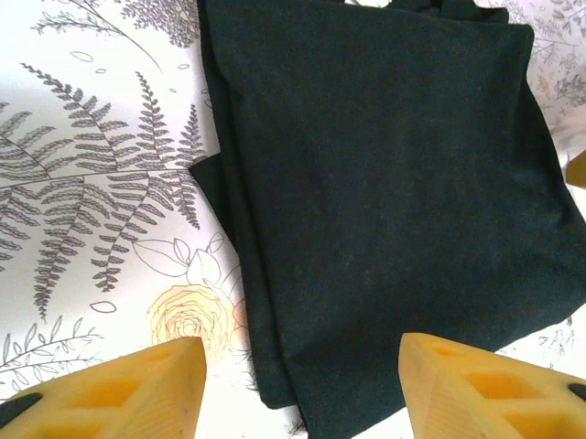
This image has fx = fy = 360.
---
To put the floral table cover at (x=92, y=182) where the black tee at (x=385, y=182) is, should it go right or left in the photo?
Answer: right
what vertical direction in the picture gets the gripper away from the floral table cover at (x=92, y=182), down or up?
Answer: down
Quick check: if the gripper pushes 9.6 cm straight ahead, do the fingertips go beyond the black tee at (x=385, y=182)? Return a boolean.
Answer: false
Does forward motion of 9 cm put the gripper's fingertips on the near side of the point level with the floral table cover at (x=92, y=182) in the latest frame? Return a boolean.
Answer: false
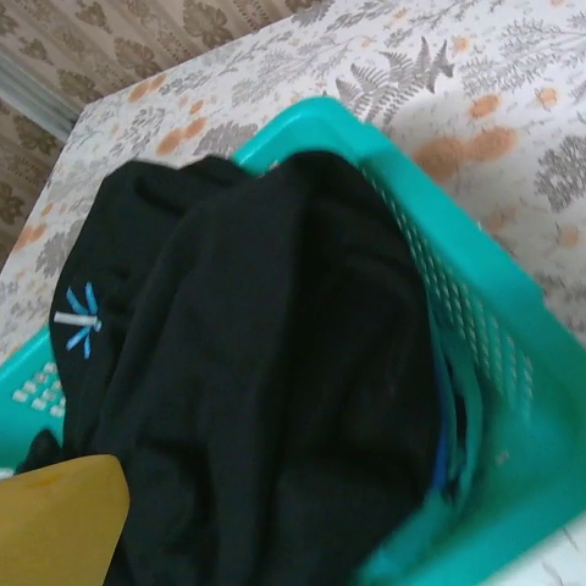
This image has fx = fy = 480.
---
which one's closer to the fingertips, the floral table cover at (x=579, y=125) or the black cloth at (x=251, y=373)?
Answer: the black cloth
